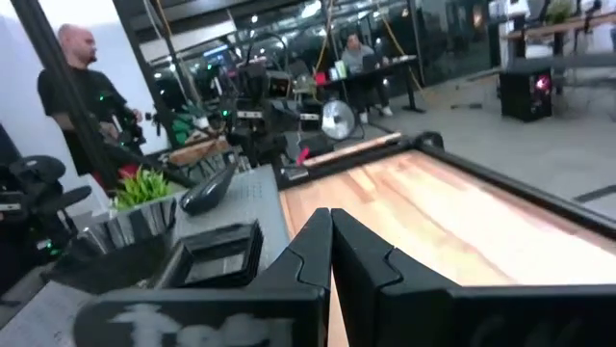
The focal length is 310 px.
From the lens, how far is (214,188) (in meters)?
0.369

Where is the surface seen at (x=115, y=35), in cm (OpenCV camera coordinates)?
(-200.9, -143.5, 326.7)

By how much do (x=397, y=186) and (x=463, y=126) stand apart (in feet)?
11.615

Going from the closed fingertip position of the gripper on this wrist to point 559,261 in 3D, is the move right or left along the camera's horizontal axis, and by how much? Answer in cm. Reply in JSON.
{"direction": "right", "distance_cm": 27.2}

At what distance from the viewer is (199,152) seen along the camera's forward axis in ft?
5.741

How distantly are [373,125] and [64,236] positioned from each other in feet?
14.700

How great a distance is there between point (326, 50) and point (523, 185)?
14.877 ft

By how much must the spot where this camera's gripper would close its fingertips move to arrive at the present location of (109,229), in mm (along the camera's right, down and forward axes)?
(-198, 37, 185)

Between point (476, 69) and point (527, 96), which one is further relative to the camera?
point (476, 69)

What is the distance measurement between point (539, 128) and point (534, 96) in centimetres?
39.1

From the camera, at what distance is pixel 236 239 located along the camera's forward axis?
0.225 meters

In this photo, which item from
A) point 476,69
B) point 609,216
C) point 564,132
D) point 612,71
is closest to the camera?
point 609,216

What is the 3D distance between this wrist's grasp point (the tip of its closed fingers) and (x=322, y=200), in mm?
556

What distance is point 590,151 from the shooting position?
232.6 cm

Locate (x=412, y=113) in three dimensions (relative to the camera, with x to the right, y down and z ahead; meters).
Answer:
(1.722, -0.940, 5.061)

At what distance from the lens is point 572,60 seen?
117.66 inches

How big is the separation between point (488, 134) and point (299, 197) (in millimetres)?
3203

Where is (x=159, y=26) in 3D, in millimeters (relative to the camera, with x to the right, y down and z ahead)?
(-1762, -1733, 3717)

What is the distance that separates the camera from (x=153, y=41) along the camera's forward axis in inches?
146.85

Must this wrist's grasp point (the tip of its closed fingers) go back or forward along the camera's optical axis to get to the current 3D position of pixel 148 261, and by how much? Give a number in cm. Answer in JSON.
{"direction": "forward", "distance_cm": 12.6}

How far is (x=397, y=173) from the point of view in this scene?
2.267 ft

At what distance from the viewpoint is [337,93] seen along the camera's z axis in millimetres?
4789

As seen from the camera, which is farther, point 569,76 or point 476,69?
point 476,69

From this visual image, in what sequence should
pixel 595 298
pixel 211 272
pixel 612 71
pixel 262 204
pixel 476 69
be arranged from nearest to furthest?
pixel 595 298 → pixel 211 272 → pixel 262 204 → pixel 612 71 → pixel 476 69

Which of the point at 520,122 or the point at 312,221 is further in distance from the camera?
the point at 520,122

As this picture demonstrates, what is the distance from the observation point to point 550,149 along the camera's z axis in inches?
99.96

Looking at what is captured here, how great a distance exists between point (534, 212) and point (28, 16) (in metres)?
0.934
